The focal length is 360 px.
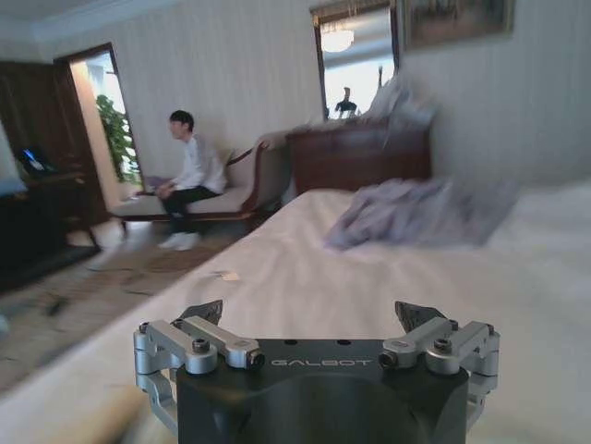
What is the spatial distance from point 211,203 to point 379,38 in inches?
78.65

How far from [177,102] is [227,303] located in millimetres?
3675

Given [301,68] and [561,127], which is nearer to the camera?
[561,127]

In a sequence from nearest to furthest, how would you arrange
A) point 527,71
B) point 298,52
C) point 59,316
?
point 59,316 → point 527,71 → point 298,52

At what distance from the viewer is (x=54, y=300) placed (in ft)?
8.11

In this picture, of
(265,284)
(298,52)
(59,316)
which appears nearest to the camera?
(265,284)

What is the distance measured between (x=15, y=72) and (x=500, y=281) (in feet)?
16.00

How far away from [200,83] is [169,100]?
1.472 feet

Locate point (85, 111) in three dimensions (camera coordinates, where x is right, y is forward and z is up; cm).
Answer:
(-258.3, 448.5, 141.0)

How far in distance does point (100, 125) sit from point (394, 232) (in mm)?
4907

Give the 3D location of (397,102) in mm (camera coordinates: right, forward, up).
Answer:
(783, 2685, 907)

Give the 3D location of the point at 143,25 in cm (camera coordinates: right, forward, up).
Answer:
(-155.2, 374.7, 207.6)

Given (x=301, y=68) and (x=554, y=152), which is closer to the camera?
(x=554, y=152)

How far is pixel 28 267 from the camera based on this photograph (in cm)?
288.3

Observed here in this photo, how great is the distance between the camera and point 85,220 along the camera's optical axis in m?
3.41

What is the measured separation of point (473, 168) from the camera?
3073 mm

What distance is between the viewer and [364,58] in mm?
3088

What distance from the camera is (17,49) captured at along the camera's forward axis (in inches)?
154.43

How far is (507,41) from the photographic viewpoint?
2.72 m

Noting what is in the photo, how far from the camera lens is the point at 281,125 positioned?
3.56 metres

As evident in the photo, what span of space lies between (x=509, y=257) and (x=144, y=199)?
11.264 ft

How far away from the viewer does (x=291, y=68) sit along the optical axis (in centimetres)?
335.7

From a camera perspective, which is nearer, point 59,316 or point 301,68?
point 59,316
